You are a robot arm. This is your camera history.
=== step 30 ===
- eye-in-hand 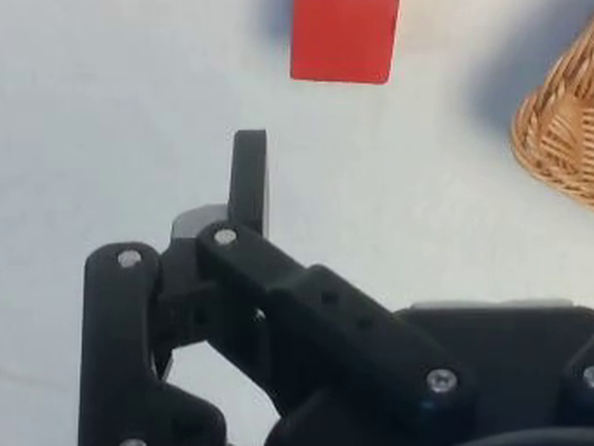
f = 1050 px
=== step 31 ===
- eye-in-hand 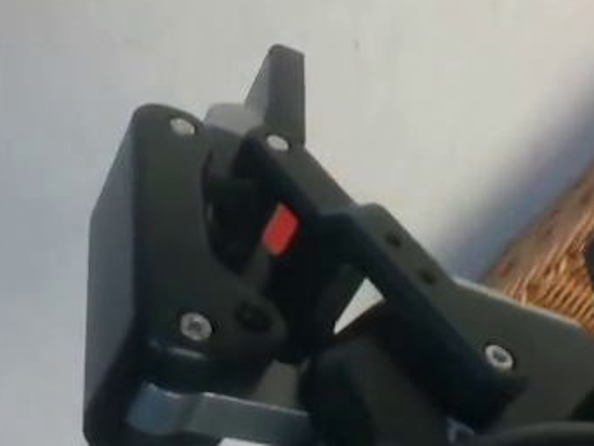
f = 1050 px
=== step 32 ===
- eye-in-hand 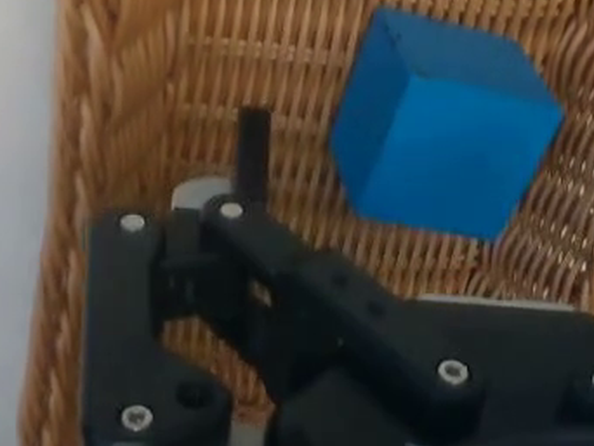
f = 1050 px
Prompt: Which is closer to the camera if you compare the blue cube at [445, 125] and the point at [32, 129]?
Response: blue cube at [445, 125]

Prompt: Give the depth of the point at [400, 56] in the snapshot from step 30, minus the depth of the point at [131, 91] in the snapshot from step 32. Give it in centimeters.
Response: 25.5

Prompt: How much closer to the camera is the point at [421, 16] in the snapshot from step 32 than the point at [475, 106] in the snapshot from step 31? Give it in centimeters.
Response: 14.1

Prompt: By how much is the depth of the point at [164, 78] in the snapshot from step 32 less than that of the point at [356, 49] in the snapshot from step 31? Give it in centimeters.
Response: 11.6

